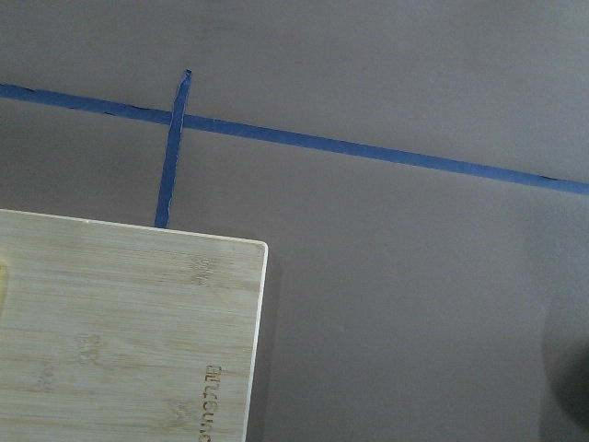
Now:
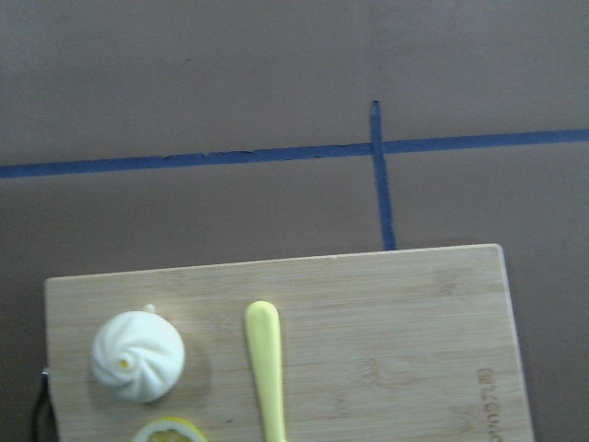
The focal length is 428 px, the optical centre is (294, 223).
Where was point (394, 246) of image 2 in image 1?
[165, 224]
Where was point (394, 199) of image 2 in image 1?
[176, 175]
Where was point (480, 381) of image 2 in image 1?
[206, 378]
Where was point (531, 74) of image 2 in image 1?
[352, 87]
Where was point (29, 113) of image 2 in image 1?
out of view
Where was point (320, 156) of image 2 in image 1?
[110, 110]
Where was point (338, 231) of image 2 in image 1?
[105, 194]
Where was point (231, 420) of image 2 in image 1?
out of view
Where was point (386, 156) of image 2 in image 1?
[184, 129]
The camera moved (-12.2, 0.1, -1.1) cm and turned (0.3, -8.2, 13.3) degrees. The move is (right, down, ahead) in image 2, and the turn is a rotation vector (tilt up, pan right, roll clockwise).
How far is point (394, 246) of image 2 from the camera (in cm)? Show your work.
Same point in image 1: (165, 224)
Lens distortion: small
Without the rotation = (165, 224) rotated by (-0.3, 8.2, -13.3) degrees = (233, 248)
Disparity in x = 233 − 394 = -161 px
Pixels from centre = 233 − 294 = -61 px
Depth = (focal length × move right − pixels from centre × move ahead) / disparity = (428 × (-12.2) − (-61) × (-1.1)) / (-161) = (-5221.6 − 67.1) / (-161) = -5288.7 / (-161) = 32.8 cm
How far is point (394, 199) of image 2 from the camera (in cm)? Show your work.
Same point in image 1: (176, 175)
Lens distortion: small
Without the rotation = (176, 175) rotated by (-0.3, 8.2, -13.3) degrees = (232, 199)
Disparity in x = 232 − 394 = -162 px
Pixels from centre = 232 − 294 = -62 px
Depth = (focal length × move right − pixels from centre × move ahead) / disparity = (428 × (-12.2) − (-62) × (-1.1)) / (-162) = (-5221.6 − 68.2) / (-162) = -5289.8 / (-162) = 32.7 cm
